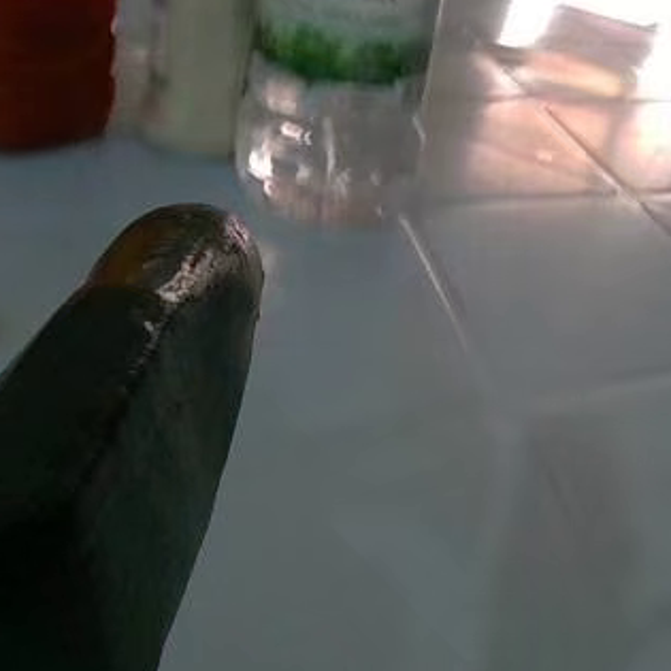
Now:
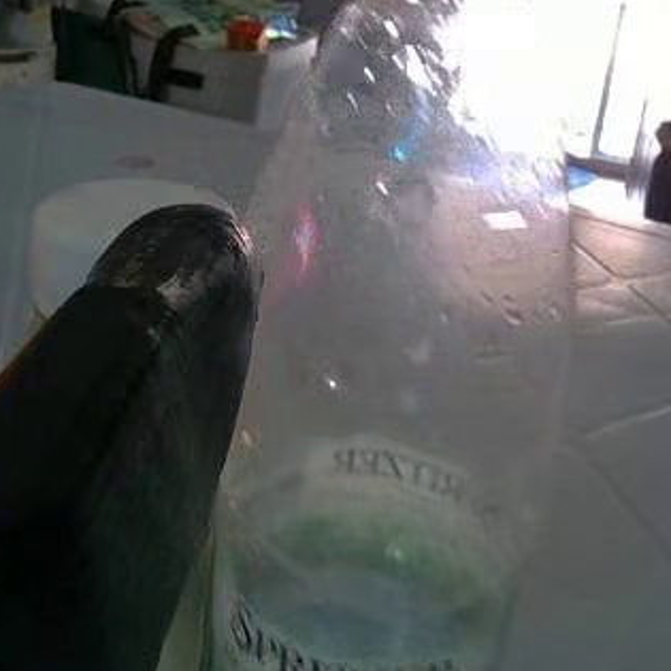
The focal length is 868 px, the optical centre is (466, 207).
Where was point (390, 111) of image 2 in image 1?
out of view
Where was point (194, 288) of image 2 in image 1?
on the gripper
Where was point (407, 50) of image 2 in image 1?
out of view
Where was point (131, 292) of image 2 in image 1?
on the gripper
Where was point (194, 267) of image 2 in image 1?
on the gripper
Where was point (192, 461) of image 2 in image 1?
on the gripper
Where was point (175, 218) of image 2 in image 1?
on the gripper
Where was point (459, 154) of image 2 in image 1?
out of view
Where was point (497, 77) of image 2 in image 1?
out of view
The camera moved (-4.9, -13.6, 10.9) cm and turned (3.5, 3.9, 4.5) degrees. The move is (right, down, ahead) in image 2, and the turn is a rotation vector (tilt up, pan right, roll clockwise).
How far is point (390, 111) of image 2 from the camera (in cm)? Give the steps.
Same point in image 1: out of view, so can't triangulate
Depth by eye ≈ 12.7 cm
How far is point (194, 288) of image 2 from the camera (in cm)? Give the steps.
Same point in image 1: it moves with the camera, so can't triangulate
Depth by eye ≈ 8.0 cm
